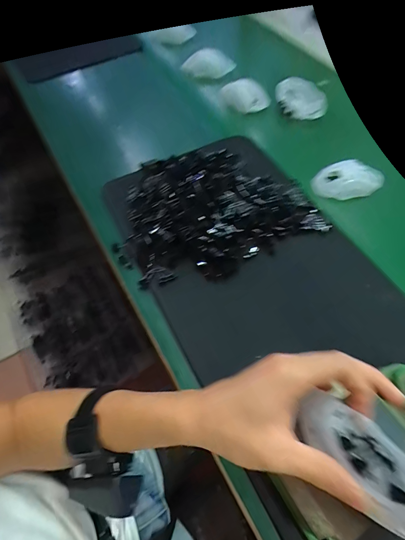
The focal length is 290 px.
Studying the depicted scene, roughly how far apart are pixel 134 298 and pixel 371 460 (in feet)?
0.964

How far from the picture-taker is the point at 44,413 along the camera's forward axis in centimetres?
29.0

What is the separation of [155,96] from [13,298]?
86.2cm

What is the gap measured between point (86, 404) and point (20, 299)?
979 mm

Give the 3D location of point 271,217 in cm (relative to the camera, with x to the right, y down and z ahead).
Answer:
(10.7, -8.1, 44.4)

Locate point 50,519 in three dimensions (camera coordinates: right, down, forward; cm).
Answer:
(-16.3, 26.7, 30.8)

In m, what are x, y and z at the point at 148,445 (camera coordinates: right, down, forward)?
(-0.047, 0.153, 0.251)

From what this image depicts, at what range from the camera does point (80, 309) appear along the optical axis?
108.0 centimetres

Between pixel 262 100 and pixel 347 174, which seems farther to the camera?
pixel 262 100

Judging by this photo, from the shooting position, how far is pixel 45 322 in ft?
3.422

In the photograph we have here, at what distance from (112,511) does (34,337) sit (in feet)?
3.127

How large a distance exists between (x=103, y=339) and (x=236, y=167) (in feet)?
2.690

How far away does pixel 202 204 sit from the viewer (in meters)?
0.431

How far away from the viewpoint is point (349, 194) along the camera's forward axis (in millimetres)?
499

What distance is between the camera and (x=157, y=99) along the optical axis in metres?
0.818

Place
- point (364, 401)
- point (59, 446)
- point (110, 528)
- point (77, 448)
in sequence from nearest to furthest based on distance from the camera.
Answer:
point (364, 401) → point (77, 448) → point (59, 446) → point (110, 528)

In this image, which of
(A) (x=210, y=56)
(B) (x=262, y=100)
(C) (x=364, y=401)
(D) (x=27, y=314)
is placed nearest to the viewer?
(C) (x=364, y=401)

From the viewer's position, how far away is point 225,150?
0.510m

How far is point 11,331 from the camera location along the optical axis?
103.4 centimetres

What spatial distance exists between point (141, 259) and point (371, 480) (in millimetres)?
337

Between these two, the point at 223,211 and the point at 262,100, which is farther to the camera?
the point at 262,100

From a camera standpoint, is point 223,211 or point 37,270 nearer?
point 223,211

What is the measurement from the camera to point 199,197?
0.436 metres
